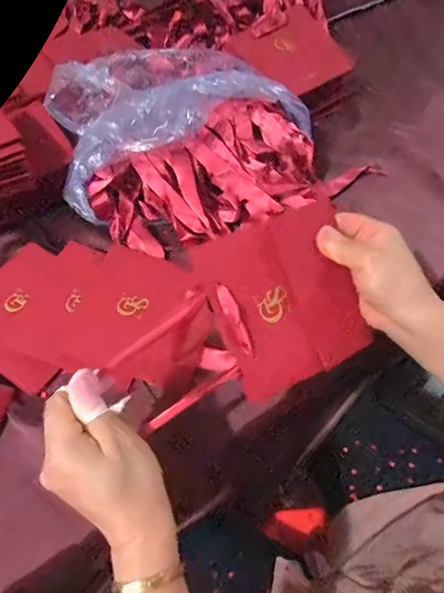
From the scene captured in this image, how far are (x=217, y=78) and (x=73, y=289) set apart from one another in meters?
0.307

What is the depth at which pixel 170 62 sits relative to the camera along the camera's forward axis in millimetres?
574

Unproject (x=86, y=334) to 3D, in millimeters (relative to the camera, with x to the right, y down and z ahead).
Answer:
(-143, 40, 422)

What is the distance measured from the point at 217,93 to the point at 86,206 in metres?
0.214

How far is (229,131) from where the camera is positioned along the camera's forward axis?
1.680 ft

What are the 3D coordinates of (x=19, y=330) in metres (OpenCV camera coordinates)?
(-0.215, 0.036, 0.426)

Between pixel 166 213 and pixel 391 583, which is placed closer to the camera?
pixel 391 583

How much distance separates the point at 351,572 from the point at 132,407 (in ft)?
0.889

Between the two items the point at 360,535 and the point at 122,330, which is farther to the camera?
the point at 360,535

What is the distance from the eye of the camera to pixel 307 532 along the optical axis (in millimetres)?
582

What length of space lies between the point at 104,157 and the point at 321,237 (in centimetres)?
28.6

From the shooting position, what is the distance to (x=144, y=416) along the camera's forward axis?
1.291ft

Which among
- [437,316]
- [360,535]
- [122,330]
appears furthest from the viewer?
[360,535]

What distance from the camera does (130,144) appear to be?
474mm

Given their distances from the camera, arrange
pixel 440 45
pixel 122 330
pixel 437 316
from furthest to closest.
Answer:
pixel 440 45 → pixel 122 330 → pixel 437 316

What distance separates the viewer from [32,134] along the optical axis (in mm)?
635

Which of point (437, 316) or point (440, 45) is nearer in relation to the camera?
point (437, 316)

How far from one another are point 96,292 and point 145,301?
5.6cm

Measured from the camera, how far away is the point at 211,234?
0.485 meters

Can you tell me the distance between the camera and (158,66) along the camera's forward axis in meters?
0.573

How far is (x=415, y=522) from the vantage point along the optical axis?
0.415m

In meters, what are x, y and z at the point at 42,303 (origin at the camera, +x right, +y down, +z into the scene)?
(-0.199, 0.008, 0.444)

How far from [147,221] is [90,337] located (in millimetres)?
178
